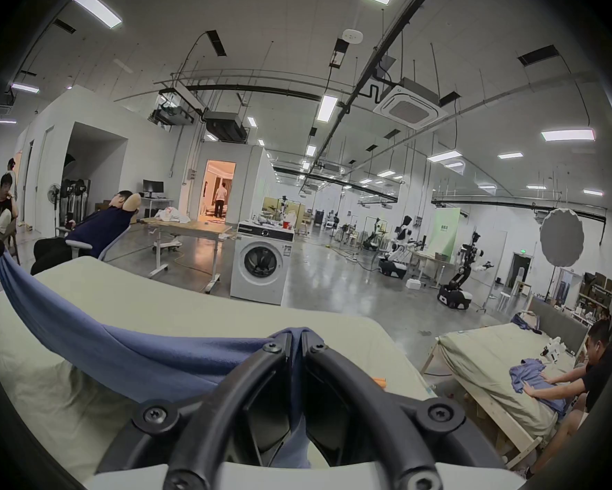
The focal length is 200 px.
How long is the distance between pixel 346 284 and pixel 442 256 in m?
2.750

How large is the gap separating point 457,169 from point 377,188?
395.9cm

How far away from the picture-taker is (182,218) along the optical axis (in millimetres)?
1965

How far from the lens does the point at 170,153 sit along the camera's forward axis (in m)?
5.227

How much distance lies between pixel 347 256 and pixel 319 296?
357.9 centimetres

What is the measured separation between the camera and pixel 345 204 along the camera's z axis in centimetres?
795.4

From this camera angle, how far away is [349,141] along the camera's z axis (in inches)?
323.52

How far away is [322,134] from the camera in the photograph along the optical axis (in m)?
8.100

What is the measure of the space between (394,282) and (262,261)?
3.278 m

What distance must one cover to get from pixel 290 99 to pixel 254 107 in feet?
5.899

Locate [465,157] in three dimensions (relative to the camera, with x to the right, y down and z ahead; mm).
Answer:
(6680, -3693, 5914)

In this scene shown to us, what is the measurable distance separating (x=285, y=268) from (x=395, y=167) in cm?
762.7

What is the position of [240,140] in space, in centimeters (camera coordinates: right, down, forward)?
(-226.9, -368.3, 603.3)

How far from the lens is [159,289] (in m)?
0.832

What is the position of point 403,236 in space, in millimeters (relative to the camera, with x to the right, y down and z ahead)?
(2395, -213, 4479)

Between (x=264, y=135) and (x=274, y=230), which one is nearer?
(x=274, y=230)

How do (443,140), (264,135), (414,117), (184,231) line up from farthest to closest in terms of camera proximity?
(264,135)
(443,140)
(414,117)
(184,231)

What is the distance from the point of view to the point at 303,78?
4.019 m

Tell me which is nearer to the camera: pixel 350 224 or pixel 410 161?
pixel 410 161

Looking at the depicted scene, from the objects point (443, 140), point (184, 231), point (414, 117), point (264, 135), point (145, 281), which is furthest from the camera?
point (264, 135)

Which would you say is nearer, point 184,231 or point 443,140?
point 184,231

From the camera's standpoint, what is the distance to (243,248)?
6.514 ft

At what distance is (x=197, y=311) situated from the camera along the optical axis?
0.769 meters
